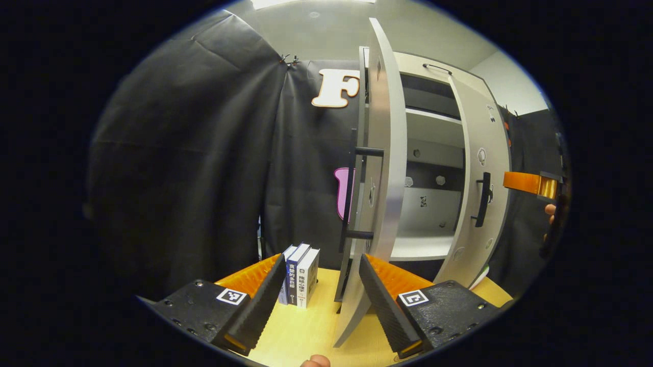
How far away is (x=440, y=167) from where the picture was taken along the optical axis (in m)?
0.564

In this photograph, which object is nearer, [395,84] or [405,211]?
[395,84]

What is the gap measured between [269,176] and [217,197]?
11.92 inches

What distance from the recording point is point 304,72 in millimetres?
728

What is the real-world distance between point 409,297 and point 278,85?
0.960m

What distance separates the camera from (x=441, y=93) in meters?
0.376

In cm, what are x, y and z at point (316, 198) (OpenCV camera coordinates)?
(-4.6, 6.1, 75.3)

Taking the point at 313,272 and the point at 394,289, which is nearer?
the point at 394,289

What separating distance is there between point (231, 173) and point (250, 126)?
8.70 inches

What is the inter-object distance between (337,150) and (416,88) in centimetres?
46.4

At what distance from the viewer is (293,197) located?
0.752 metres

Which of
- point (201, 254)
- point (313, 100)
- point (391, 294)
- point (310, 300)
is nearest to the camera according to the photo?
point (391, 294)

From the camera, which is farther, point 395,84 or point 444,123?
point 444,123

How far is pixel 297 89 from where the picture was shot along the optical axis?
0.735 metres

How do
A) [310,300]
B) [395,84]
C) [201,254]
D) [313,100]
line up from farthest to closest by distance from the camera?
1. [313,100]
2. [310,300]
3. [201,254]
4. [395,84]

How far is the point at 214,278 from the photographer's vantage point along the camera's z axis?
1.224ft

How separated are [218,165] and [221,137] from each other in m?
0.102

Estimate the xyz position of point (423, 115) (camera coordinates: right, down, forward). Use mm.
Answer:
(278, -227, 363)

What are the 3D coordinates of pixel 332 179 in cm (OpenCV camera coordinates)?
(3.0, -3.8, 74.7)

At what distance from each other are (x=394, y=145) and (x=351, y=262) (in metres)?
0.390

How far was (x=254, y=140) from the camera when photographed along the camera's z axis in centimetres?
58.0

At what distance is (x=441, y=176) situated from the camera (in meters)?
0.565

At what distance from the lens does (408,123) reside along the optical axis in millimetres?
441
